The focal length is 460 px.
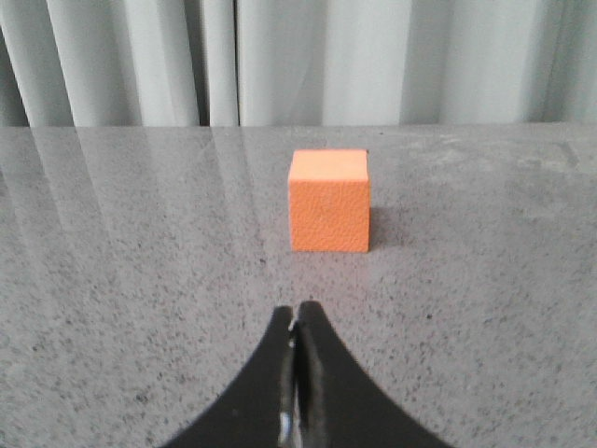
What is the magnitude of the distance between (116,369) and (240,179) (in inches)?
10.66

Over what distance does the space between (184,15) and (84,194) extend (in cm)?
29.8

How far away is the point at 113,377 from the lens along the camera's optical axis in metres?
0.247

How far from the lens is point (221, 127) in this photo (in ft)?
2.192

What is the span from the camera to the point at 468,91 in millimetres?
639

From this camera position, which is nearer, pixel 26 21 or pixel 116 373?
pixel 116 373

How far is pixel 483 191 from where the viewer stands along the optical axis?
0.438m

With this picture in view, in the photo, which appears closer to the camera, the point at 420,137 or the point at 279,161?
the point at 279,161

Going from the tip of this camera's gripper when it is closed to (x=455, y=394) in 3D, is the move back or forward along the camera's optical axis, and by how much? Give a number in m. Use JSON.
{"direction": "forward", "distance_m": 0.112}

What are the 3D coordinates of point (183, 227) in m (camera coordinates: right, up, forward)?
(-0.097, -0.012, 0.396)

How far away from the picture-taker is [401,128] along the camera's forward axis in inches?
24.95

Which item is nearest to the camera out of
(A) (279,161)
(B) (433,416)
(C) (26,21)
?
(B) (433,416)

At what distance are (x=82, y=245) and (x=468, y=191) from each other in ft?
1.138

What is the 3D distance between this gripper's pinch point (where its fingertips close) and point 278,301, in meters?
0.185

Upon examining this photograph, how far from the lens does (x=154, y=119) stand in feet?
2.266

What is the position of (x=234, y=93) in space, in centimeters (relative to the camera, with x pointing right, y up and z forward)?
(-8.7, 17.1, 65.8)

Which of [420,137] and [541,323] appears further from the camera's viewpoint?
[420,137]

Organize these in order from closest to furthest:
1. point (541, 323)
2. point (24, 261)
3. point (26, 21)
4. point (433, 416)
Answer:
point (433, 416) < point (541, 323) < point (24, 261) < point (26, 21)

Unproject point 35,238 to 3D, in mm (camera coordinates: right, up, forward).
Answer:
(-217, -21, 388)

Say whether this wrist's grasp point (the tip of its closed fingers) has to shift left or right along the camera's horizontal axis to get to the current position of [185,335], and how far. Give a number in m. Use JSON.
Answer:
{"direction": "left", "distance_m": 0.068}

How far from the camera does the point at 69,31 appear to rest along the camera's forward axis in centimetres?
64.5

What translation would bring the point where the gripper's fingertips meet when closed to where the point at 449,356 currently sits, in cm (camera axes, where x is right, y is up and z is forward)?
(8.0, -4.5, 13.4)

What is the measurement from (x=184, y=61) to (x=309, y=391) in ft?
2.070

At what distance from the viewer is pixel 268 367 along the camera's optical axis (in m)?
0.083

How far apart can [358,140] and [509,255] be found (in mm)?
295

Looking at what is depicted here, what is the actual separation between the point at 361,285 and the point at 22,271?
0.818ft

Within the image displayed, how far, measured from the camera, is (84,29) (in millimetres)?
650
